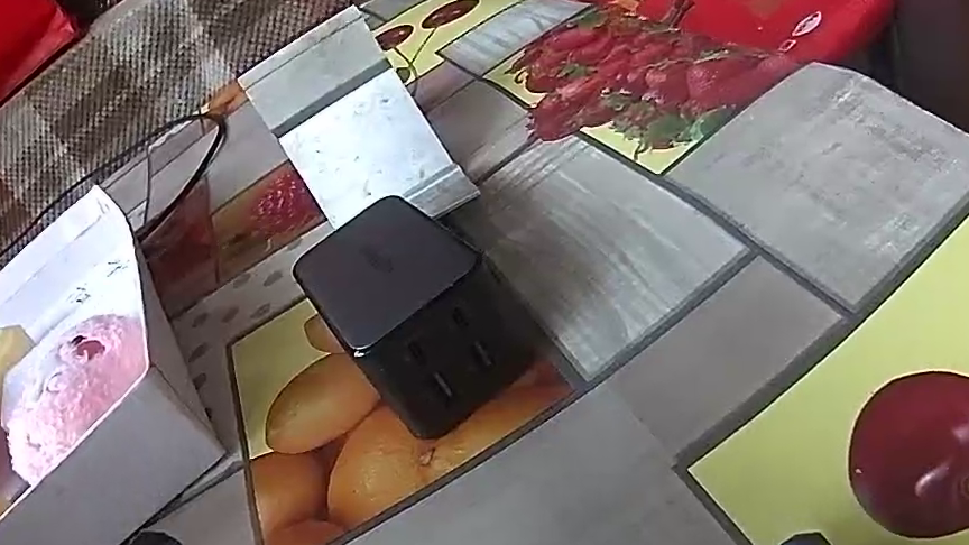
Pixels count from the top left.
**Measured side to side, is the black charger cube @ (411, 302) larger than 5.6 centimeters?
[A] No [B] Yes**
A

**Is the black charger cube @ (411, 302) farther from the camera than the box @ (149, 444), or is it the other way around?
[A] the black charger cube [B] the box**
B

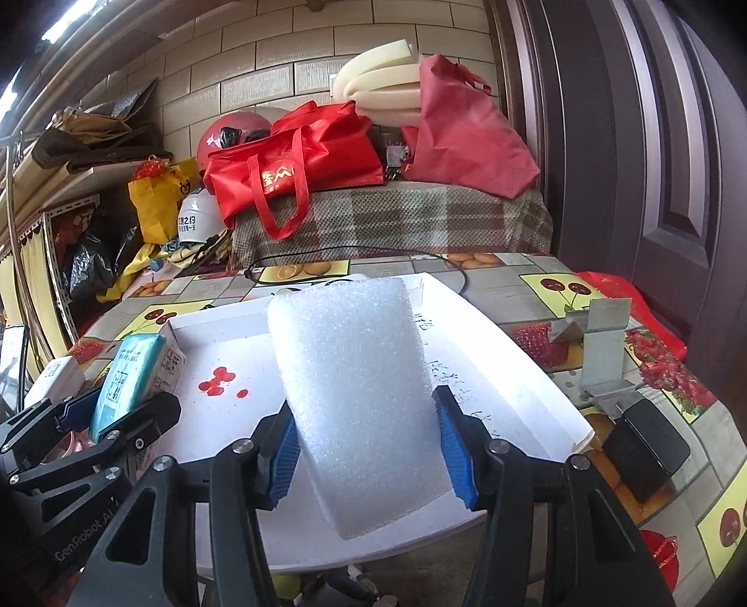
**Measured side to side, is the white foam block @ (348, 346) larger than 3 centimeters?
[A] No [B] Yes**
B

